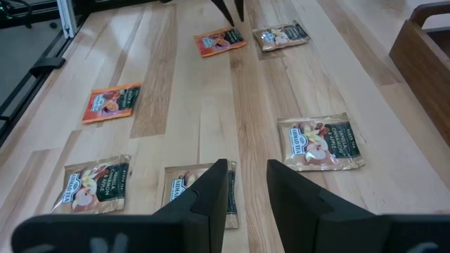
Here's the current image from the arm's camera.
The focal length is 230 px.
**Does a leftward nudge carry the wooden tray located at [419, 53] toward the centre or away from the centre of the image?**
toward the centre

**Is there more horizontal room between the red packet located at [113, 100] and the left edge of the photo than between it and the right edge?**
no

